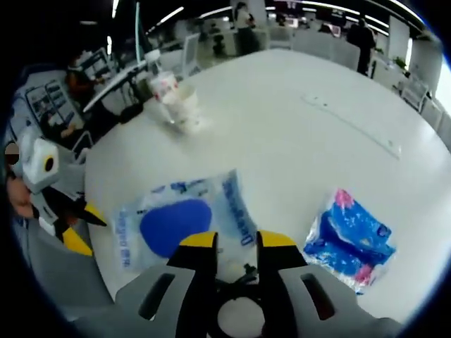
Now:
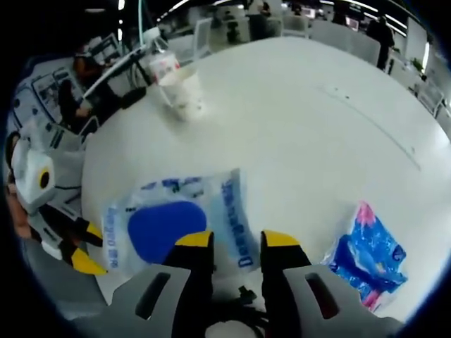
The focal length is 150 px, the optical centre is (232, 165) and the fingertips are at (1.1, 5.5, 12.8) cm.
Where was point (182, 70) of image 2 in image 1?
[181, 90]
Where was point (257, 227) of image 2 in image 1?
[255, 212]
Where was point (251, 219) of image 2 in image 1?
[248, 205]
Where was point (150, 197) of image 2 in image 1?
[160, 199]
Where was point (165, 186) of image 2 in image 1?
[173, 189]
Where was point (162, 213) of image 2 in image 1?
[172, 210]
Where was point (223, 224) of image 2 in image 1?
[226, 213]
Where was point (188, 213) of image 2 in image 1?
[195, 209]
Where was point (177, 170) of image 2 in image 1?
[182, 174]
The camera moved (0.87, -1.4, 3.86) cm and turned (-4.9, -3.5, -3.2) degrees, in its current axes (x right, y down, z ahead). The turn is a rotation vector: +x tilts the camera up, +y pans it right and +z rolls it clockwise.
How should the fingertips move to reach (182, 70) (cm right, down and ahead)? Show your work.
Same point in image 1: (181, 90)
Lens distortion: too large to triangulate
Depth ~ 21.0 cm
Right of the camera ~ -8.5 cm
Down from the camera ~ -16.2 cm
From the fingertips = (right, down, depth) - fingertips = (-8.5, -16.2, 21.0) - (1.1, 5.5, 12.8) = (-9.6, -21.7, 8.2) cm
If I closed now, would that point be between the fingertips? no
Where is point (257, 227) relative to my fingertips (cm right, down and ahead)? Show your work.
Same point in image 1: (255, 212)
Lens distortion: too large to triangulate
Depth ~ 13.7 cm
Right of the camera ~ 2.5 cm
Down from the camera ~ 6.2 cm
From the fingertips = (right, down, depth) - fingertips = (2.5, 6.2, 13.7) - (1.1, 5.5, 12.8) = (1.4, 0.7, 0.9) cm
If I closed now, would that point be between the fingertips? maybe
